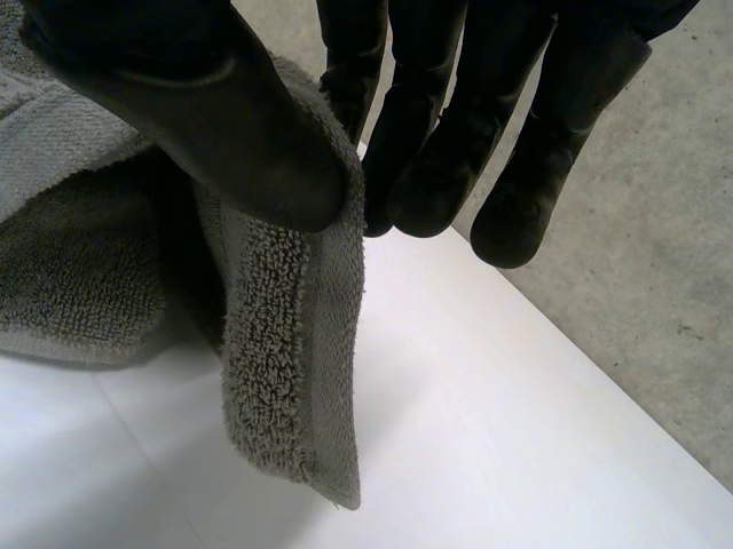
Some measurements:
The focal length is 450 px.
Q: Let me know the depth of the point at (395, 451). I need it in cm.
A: The depth is 32.3 cm.
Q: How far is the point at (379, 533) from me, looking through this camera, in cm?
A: I'd say 26.8 cm.
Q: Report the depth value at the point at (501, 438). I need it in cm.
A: Roughly 39.4 cm from the viewpoint.
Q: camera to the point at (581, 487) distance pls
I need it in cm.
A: The depth is 40.0 cm.
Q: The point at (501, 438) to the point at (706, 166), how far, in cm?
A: 39.0 cm
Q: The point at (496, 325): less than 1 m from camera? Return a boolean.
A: true
